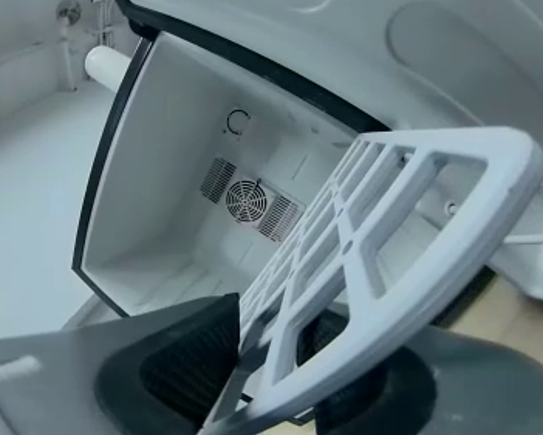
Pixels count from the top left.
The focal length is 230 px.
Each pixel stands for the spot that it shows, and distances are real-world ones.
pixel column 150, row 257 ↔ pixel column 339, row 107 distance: 422 mm
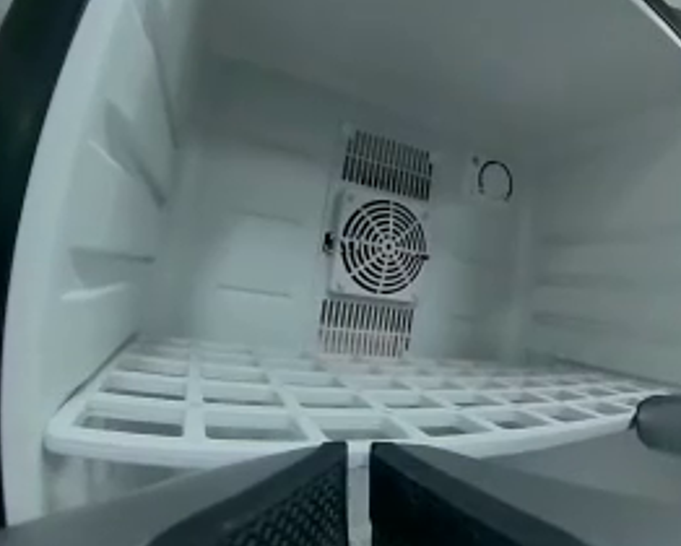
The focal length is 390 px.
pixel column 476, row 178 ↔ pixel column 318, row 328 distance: 210 mm
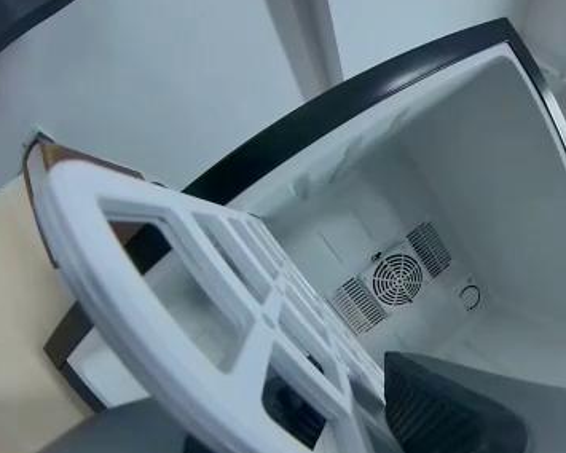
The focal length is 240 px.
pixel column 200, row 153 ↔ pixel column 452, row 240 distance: 1001 mm
